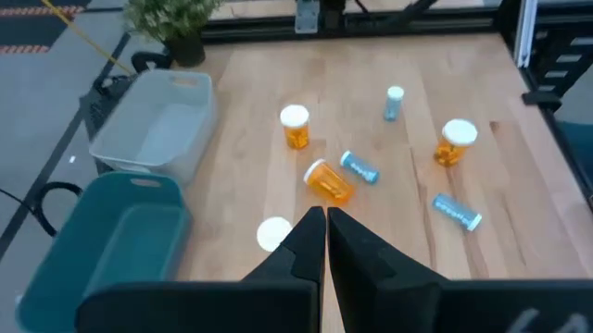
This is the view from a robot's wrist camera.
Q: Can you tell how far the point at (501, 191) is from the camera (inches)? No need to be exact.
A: approx. 17in
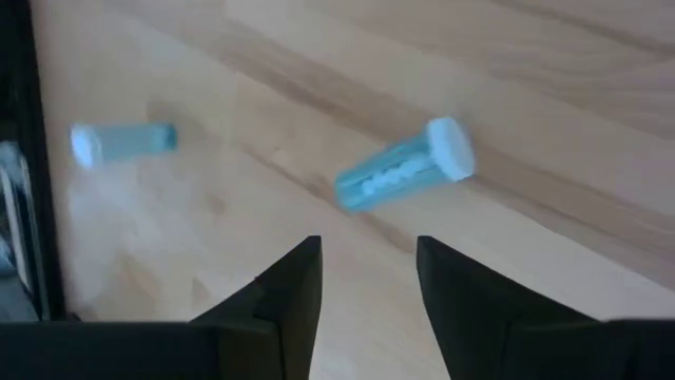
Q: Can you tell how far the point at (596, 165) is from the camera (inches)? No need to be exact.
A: approx. 5in
